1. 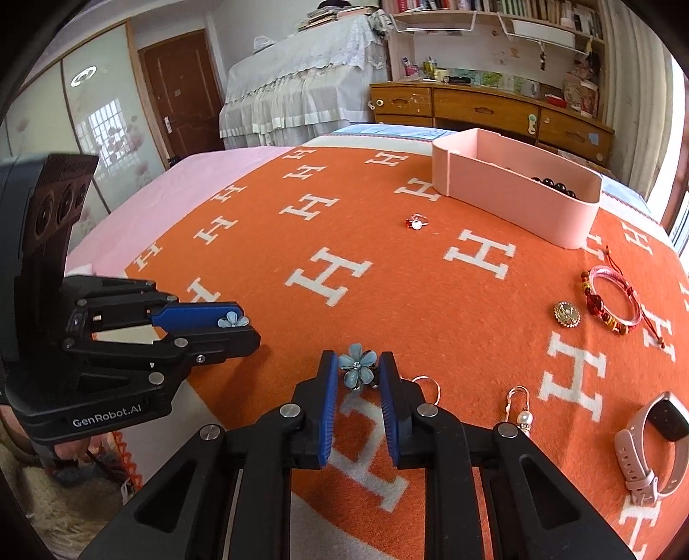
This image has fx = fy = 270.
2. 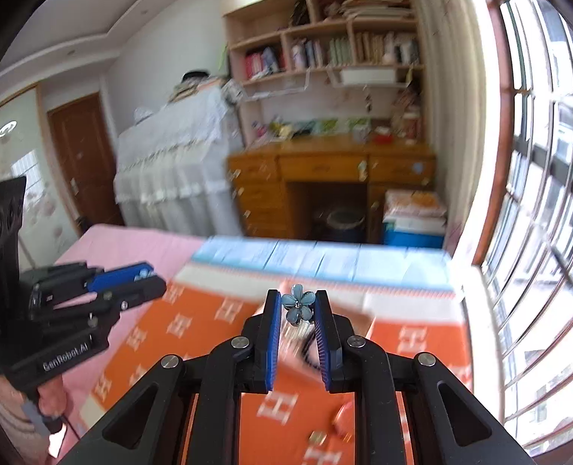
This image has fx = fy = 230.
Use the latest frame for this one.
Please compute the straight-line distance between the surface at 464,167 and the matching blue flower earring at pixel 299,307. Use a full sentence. Measured in 3D, the distance from the surface at 464,167 to the matching blue flower earring at pixel 299,307 is 0.735m.
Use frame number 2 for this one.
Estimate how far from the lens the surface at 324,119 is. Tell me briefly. From the lens, the surface at 324,119 is about 1.534m away.
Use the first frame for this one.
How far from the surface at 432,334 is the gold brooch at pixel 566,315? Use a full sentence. The gold brooch at pixel 566,315 and the surface at 432,334 are 0.090m apart.
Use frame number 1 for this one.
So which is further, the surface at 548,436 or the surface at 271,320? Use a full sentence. Comparing how far the surface at 548,436 and the surface at 271,320 are from the camera, the farther is the surface at 271,320.
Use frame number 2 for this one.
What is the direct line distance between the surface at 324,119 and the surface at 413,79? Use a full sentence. The estimated distance from the surface at 413,79 to the surface at 324,119 is 0.716m.
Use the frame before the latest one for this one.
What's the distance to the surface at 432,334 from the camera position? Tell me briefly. The surface at 432,334 sits 0.138m from the camera.
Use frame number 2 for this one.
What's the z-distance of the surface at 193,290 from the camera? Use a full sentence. Seen from the camera, the surface at 193,290 lies at a depth of 0.499m.
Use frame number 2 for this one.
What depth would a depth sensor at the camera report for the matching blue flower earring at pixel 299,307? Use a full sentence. Measured from the camera, the matching blue flower earring at pixel 299,307 is 0.118m away.
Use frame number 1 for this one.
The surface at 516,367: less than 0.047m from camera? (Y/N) N
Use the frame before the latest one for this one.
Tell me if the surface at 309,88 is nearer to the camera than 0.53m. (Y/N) N
